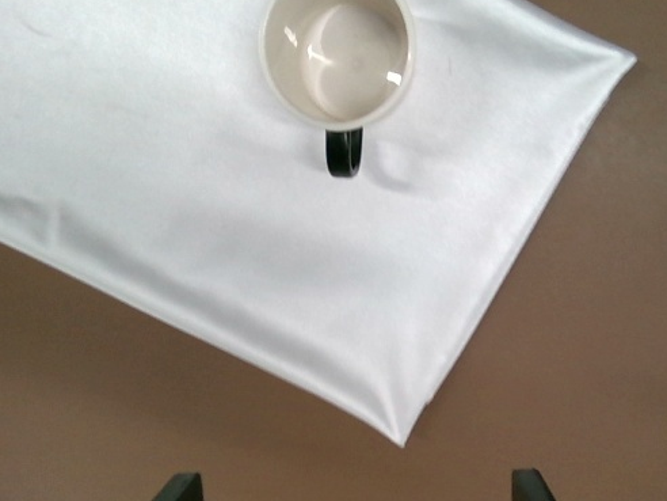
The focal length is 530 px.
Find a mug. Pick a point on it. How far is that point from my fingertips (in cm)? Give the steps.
Where the fingertips would meet: at (359, 478), depth: about 16.4 cm
Mug: at (338, 30), depth: about 38.4 cm
Ahead = object depth - fingertip depth = 38.4 - 16.4 = 22.0 cm
Right of the fingertips: about -3.0 cm
Down from the fingertips: about -24.9 cm
Distance = sqrt(ahead^2 + right^2 + down^2) = sqrt(22.0^2 + (-3.0)^2 + (-24.9)^2) = 33.4 cm
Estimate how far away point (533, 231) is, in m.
0.415
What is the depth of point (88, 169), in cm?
42.0
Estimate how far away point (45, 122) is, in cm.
41.3
